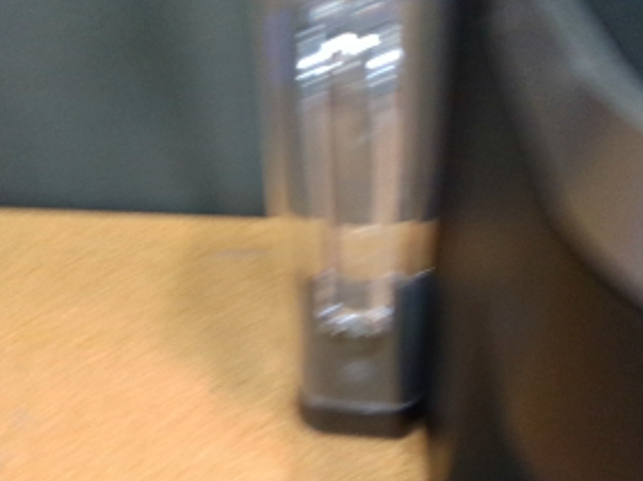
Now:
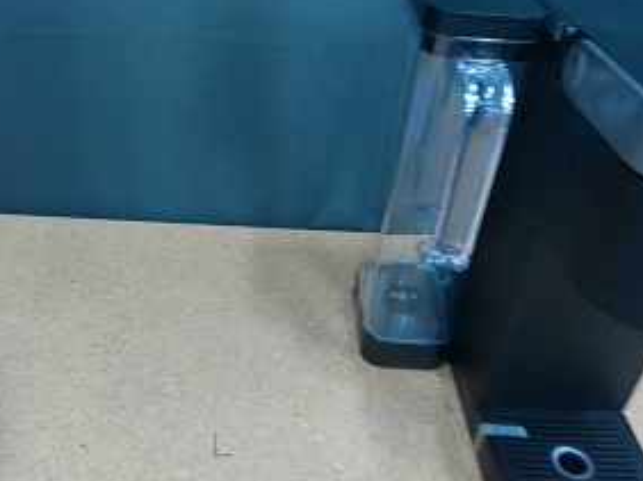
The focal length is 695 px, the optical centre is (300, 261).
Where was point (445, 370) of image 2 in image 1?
[416, 439]
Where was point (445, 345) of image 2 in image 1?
[411, 407]
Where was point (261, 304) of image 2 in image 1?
[176, 330]
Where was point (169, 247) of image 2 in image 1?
[79, 246]
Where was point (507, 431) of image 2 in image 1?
out of view
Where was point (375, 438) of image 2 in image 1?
out of view
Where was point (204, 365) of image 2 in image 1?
[74, 426]
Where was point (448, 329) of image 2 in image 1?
[414, 383]
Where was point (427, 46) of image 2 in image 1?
out of view
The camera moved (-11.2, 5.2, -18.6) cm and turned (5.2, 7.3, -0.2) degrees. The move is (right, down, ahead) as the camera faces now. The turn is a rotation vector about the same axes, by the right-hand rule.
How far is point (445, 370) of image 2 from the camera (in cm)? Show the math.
Same point in image 1: (416, 439)
Lens distortion: small
Without the rotation = (416, 439) rotated by (-5.2, -7.3, 0.2) degrees = (328, 505)
Parallax in y = 505 − 370 = 135 px
Pixels from centre = 505 − 261 = 244 px
Depth = (focal length × move down − pixels from centre × move ahead) / parallax = (695 × 5.2 − 244 × (-18.6)) / 135 = (3614 − (-4538.4)) / 135 = 8152.4 / 135 = 60.4 cm
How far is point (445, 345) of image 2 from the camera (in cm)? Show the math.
Same point in image 1: (411, 407)
Lens distortion: small
Without the rotation = (411, 407) rotated by (-5.2, -7.3, 0.2) degrees = (322, 472)
Parallax in y = 472 − 345 = 127 px
Pixels from centre = 472 − 261 = 211 px
Depth = (focal length × move down − pixels from centre × move ahead) / parallax = (695 × 5.2 − 211 × (-18.6)) / 127 = (3614 − (-3924.6)) / 127 = 7538.6 / 127 = 59.4 cm
